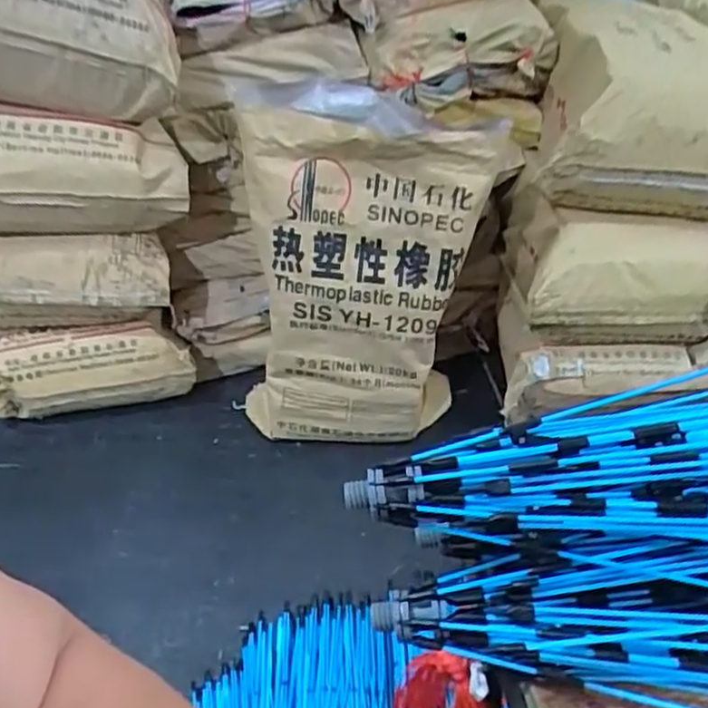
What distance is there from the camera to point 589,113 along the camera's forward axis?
1.275 m

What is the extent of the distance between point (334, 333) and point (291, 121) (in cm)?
44.2

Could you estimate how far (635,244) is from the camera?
4.769 ft

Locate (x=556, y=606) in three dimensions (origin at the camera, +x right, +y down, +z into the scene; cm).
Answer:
(9.1, 11.4, 30.9)

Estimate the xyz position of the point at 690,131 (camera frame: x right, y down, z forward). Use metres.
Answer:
(0.635, -0.419, 1.294)

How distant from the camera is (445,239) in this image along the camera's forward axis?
1303 mm

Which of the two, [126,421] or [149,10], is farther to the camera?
[126,421]

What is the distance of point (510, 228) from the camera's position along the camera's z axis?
187.0cm

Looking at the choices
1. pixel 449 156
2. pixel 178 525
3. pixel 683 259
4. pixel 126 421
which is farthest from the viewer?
pixel 126 421

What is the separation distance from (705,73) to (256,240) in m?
1.072

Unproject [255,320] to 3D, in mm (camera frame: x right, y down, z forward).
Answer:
(-268, -91, 1858)

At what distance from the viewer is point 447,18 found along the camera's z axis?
1.428 meters

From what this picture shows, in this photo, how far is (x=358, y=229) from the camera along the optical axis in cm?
131.8

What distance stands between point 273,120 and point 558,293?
0.666 metres

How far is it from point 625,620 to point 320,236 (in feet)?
3.608

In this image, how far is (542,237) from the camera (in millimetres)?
1591

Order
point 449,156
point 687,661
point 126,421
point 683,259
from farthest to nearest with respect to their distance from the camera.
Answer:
1. point 126,421
2. point 683,259
3. point 449,156
4. point 687,661

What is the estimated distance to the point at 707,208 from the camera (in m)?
1.423

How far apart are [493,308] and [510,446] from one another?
1718mm

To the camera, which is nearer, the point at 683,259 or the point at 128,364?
the point at 683,259

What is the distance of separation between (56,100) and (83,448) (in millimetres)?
881

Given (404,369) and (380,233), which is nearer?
(380,233)

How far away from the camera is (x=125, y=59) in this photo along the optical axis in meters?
1.411
